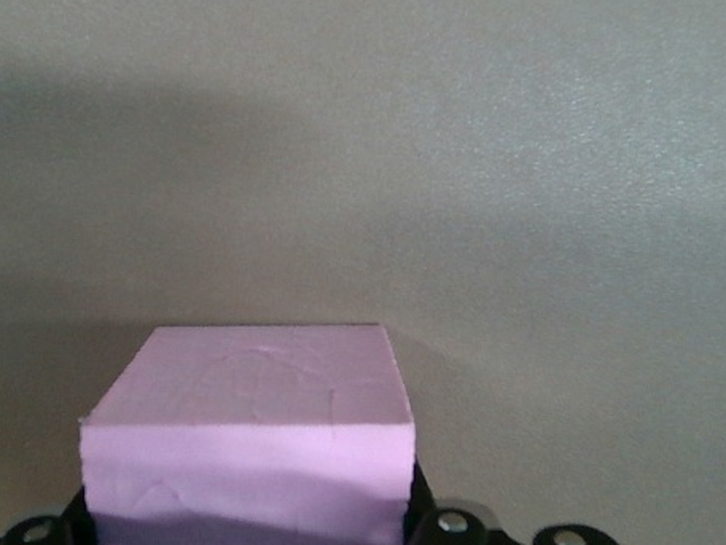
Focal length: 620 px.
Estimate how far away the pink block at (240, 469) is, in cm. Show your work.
True size ~ 6.0 cm
Opposite edges: (83, 469), (411, 469)
Size in the image = 411 - 83 = 328 px
Depth = focal length * true size / size in the image = 620 * 6.0 / 328 = 11.3 cm
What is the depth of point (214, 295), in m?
0.171
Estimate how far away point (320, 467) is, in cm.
11.3
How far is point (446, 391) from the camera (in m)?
0.175
